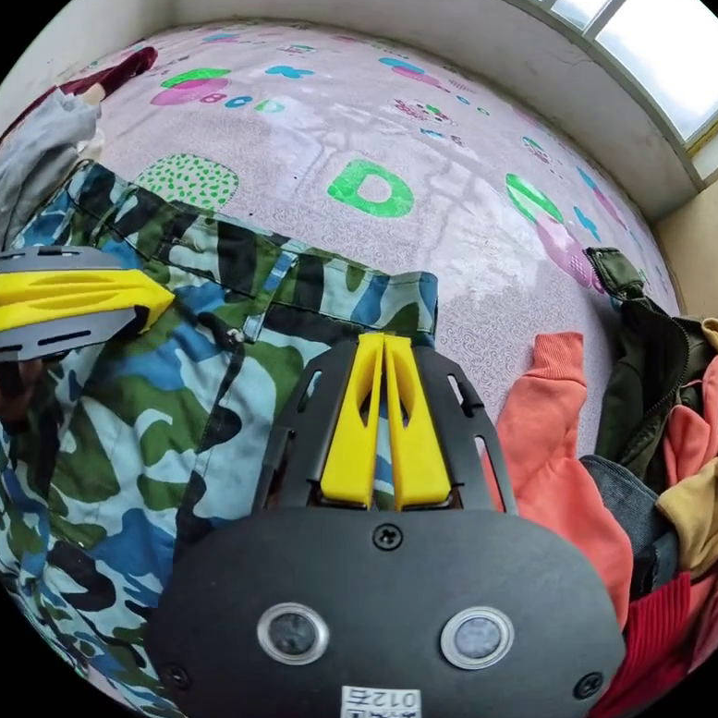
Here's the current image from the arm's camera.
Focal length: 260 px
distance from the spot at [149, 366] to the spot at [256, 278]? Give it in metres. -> 0.124
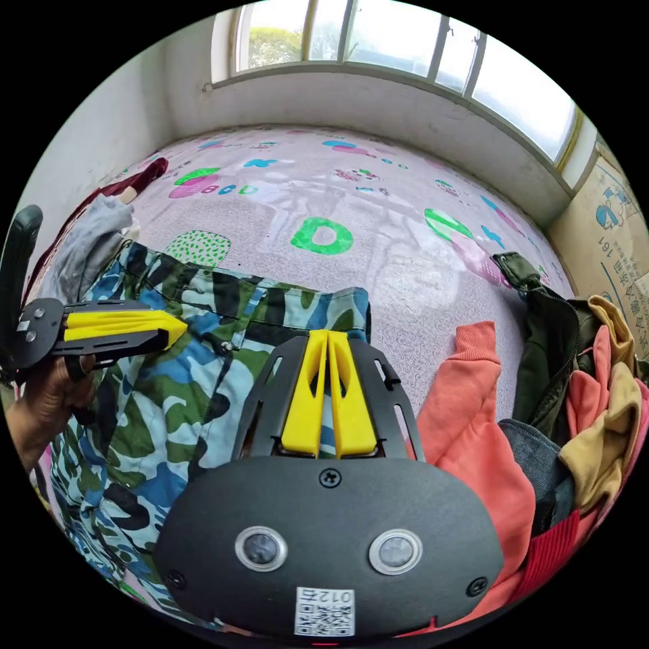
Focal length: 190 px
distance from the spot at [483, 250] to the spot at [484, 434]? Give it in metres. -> 0.488
